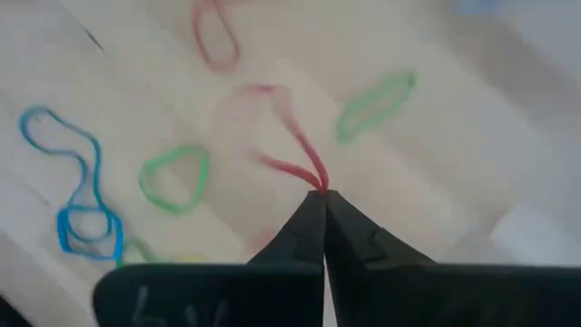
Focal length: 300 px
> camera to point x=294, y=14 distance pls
About 25.4 centimetres.
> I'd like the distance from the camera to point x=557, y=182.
About 23.9 centimetres.
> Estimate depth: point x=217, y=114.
About 25.5 centimetres.
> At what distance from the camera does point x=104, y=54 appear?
About 26.1 centimetres.
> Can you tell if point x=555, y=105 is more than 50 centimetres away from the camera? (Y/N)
N.
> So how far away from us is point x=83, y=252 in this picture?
About 25.7 centimetres.
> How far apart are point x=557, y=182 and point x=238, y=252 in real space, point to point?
About 27.1 centimetres.
